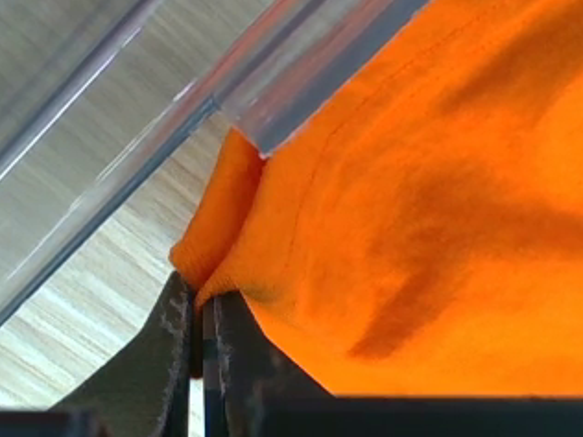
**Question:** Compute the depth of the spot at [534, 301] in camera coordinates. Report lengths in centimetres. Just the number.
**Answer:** 19.0

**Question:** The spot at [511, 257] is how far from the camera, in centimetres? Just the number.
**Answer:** 18.7

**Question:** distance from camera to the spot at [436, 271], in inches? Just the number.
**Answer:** 7.4

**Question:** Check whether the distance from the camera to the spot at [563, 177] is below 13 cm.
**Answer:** no

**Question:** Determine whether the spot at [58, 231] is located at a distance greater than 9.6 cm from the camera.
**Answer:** yes

